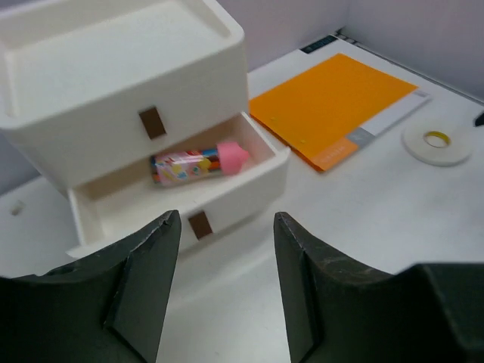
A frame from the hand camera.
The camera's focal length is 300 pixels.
**Question:** Compared with the drawer at (111,206), is the gripper farther left? Return a boolean.
**Answer:** False

**Question:** So, are my fingers currently right of the brown handle at (150,117)? Return a boolean.
**Answer:** True

**Question:** Advancing 10 in: do the gripper fingertips pass the brown handle at (150,117)? Return a boolean.
**Answer:** True

**Question:** Which way does the brown handle at (150,117) have to go in the picture to reach the drawer at (111,206)? Up or down?
**Answer:** Down.

